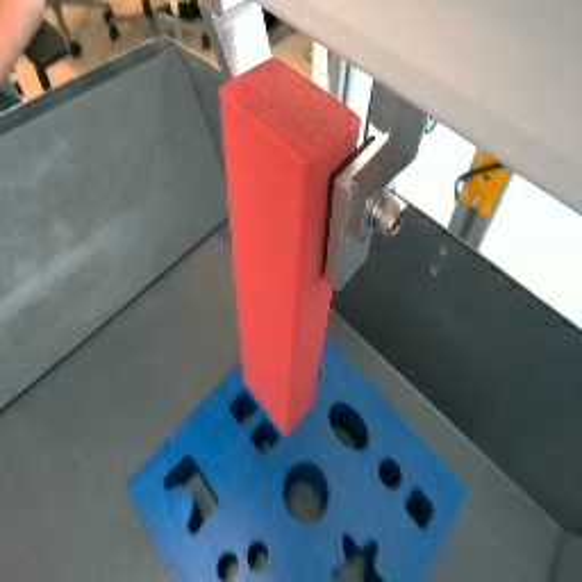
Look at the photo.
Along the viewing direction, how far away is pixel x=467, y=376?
38.7 cm
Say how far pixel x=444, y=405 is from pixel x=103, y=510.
38.6 cm
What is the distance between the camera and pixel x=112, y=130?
48.2 cm
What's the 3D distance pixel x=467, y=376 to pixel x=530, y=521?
12.6 cm
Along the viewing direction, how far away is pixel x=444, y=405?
41.5 cm
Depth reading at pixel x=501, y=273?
33.5 cm
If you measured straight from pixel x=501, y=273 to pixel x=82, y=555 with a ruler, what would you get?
45.4 cm
